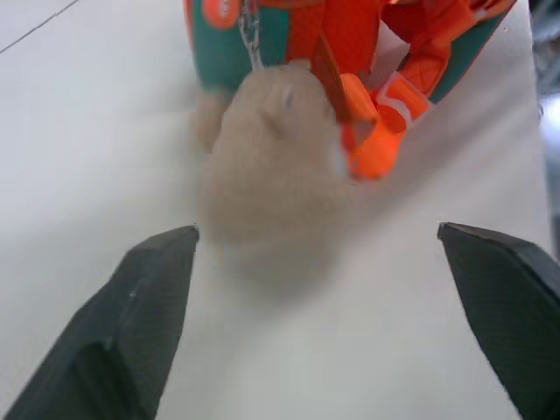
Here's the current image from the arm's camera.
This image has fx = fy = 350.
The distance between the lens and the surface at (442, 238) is 10.3 cm.
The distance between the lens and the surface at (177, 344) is 8.4 cm.
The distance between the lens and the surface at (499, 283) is 7.4 cm.
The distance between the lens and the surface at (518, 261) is 6.8 cm.
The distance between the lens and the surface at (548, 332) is 6.1 cm.
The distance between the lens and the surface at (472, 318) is 8.6 cm.
